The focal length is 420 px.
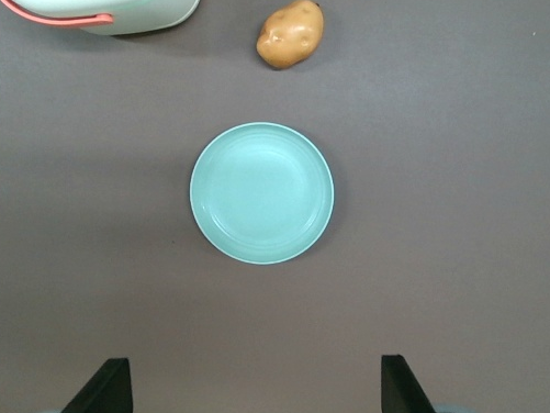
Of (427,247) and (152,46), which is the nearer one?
(152,46)

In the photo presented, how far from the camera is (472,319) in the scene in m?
0.63

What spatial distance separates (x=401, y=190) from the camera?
1.965 feet

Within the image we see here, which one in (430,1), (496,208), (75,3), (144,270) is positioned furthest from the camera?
(144,270)

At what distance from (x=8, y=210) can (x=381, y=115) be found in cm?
56.2

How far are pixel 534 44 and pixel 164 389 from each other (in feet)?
2.44

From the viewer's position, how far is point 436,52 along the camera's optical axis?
558mm

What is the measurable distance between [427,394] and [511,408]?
0.14 metres

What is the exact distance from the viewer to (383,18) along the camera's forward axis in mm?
553

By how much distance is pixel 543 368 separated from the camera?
2.114 feet

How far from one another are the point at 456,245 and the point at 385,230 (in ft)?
0.35

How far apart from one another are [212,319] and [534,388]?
1.704 ft

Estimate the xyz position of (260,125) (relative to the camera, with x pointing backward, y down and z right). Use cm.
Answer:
(-57.7, -11.0, -1.9)

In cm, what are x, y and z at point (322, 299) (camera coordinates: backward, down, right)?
(-63.9, 14.0, 7.2)

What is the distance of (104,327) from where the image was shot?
26.27 inches

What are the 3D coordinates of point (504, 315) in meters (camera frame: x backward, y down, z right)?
(-0.630, 0.166, 0.349)

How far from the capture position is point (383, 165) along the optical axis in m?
0.59

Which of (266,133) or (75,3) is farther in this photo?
(266,133)

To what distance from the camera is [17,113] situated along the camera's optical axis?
1.987ft

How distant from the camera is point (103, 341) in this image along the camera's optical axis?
26.45 inches

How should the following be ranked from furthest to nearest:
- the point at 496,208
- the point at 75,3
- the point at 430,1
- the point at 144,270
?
the point at 144,270
the point at 496,208
the point at 430,1
the point at 75,3

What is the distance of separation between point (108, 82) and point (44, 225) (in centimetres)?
23.5

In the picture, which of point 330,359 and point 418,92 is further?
point 330,359
